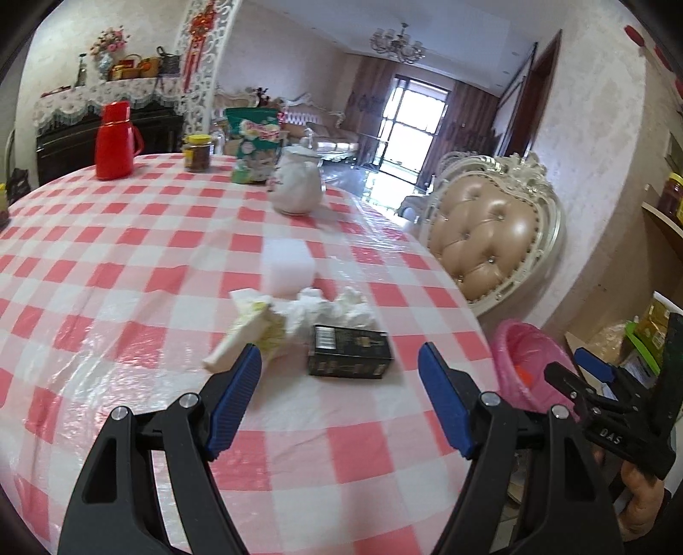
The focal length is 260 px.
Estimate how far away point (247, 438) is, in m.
0.187
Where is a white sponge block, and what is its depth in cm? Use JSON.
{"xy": [288, 267], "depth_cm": 32.8}
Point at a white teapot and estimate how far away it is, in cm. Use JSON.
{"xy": [299, 184], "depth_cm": 49.7}
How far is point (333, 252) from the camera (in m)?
0.475
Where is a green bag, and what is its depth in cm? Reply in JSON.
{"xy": [255, 143], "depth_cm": 58.8}
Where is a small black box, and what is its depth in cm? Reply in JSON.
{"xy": [349, 351], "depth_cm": 25.2}
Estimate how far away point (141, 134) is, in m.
1.634
